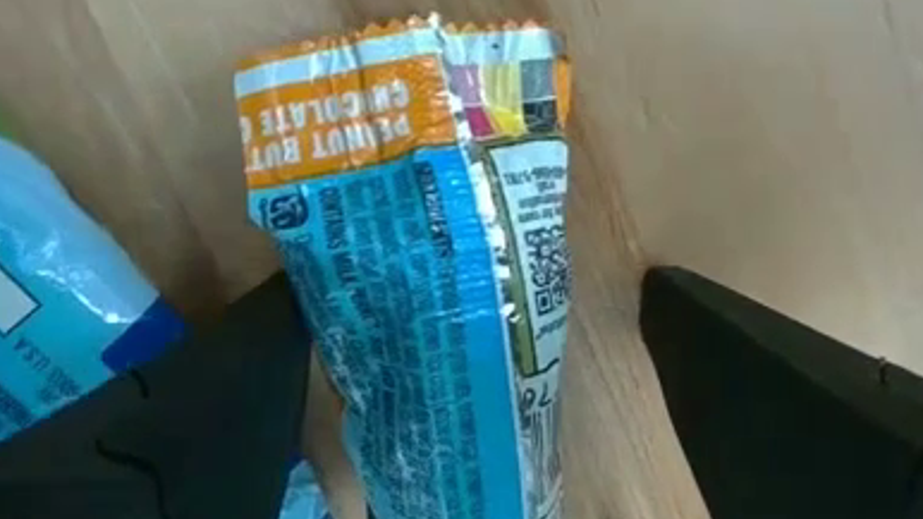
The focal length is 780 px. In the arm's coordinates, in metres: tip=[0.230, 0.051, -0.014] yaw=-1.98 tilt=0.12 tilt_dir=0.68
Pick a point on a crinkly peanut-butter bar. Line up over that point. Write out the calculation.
Crinkly peanut-butter bar: pixel (434, 276)
Going straight down, the gripper lands at: (503, 304)
Gap right in the image ≈ -0.007 m
Gap up in the image ≈ 0.014 m
Image right, in the arm's axes = (cos(yaw), sin(yaw)) = (cos(-1.98), sin(-1.98)) = (-0.398, -0.917)
Image up, in the arm's axes = (-sin(yaw), cos(yaw)) = (0.917, -0.398)
Move = gap right × image right + gap up × image up = -0.007 × (-0.398, -0.917) + 0.014 × (0.917, -0.398) = (0.016, 0.001) m
New position = tip + move = (0.230, 0.051) + (0.016, 0.001) = (0.246, 0.052) m
Distance to move = √(0.016² + 0.001²) = 0.016 m
Lined up before the move (within 0.02 m)? 0.016 < 0.02, so yes
